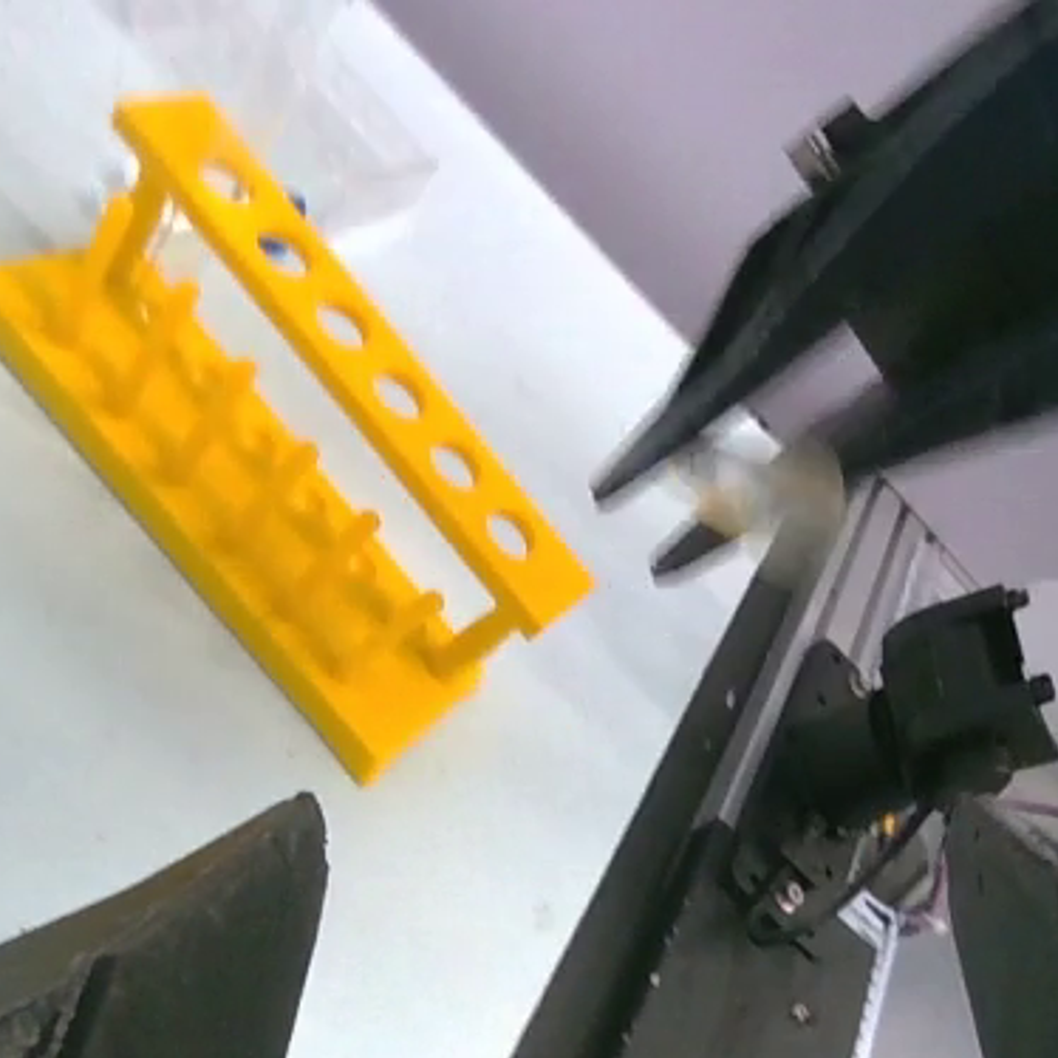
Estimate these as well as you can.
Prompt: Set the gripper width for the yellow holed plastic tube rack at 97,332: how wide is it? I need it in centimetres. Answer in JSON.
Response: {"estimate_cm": 11.5}

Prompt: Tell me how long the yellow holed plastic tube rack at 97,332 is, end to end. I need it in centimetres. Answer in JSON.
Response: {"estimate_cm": 20.7}

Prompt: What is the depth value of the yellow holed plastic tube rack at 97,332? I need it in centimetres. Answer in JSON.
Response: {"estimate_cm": 39.9}

